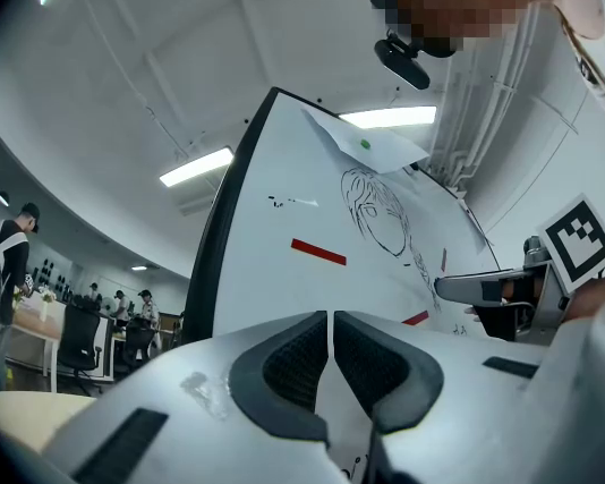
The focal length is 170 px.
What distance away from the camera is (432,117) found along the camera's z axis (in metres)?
1.15

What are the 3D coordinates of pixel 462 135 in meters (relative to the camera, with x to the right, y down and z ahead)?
(2.298, -1.545, 1.570)

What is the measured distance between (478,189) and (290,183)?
140.55 inches

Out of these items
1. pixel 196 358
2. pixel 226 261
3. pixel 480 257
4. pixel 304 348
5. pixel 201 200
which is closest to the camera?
pixel 196 358

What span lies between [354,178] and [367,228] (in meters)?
0.10

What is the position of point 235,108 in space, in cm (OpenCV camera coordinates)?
(-97.6, -178.9, 190.7)

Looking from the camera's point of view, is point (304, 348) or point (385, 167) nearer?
point (304, 348)

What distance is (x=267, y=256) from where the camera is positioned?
152mm

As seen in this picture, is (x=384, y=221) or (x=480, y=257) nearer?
(x=384, y=221)

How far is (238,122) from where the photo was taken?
2.11 m

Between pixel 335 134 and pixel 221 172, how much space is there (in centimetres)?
297.6

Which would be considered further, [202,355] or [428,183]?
[428,183]

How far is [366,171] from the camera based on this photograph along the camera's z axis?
0.31 m

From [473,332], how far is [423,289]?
0.622 ft

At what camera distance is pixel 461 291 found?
134mm

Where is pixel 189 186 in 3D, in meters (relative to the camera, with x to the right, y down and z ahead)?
(-2.240, -1.045, 3.022)

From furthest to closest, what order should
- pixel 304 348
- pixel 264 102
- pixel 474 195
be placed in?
pixel 474 195, pixel 264 102, pixel 304 348

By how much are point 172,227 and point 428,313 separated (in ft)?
15.20

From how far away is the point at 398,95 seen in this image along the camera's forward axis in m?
1.59

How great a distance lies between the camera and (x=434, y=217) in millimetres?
367

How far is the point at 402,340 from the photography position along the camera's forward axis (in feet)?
0.22

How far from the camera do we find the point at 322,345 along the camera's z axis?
0.10 m

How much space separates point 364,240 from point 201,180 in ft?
11.62
